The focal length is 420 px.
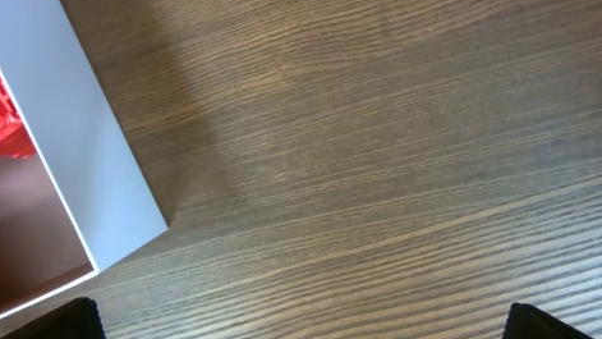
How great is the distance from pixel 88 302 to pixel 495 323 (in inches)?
10.88

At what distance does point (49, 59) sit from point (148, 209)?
0.356 ft

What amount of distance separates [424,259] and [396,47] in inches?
5.62

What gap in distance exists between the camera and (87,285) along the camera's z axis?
0.304m

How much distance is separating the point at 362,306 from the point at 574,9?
23.8cm

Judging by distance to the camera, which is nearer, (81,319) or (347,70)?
(81,319)

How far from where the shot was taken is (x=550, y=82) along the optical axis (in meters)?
0.265

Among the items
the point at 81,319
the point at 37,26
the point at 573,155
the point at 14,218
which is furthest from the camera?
the point at 14,218

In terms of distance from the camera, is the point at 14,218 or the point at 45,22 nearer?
the point at 45,22

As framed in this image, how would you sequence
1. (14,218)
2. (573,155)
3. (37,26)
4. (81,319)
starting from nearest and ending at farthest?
(81,319) < (37,26) < (573,155) < (14,218)

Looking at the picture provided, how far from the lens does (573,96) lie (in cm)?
26.5

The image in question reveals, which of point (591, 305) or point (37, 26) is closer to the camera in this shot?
point (37, 26)

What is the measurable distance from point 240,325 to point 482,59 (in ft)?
0.807

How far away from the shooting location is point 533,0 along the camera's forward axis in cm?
26.1

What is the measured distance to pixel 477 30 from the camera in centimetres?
26.5

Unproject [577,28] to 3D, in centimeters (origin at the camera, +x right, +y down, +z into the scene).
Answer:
(17.5, -8.9, 26.0)

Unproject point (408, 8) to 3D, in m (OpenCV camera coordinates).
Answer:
(0.069, -0.104, 0.267)

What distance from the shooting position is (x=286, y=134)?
0.281 m

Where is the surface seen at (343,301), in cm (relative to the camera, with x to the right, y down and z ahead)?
(3.0, 9.2, 29.1)

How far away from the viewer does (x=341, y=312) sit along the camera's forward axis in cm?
29.2

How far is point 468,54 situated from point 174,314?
271 millimetres

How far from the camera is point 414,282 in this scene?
11.25 inches

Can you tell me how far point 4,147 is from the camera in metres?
0.235
